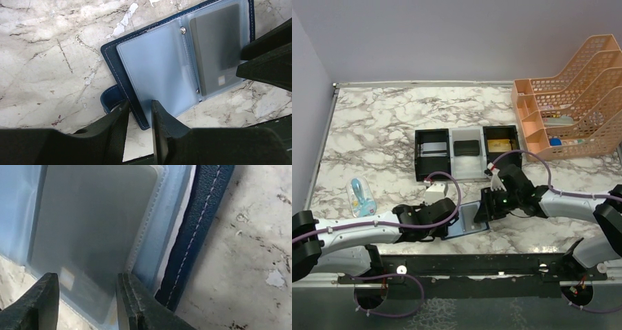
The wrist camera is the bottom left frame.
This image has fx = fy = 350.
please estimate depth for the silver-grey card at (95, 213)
0.15 meters.
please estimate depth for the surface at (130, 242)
0.14 meters.
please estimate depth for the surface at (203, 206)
0.12 meters.
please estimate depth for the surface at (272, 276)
0.12 meters.
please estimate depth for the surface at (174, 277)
0.14 meters.
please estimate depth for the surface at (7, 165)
0.17 meters.
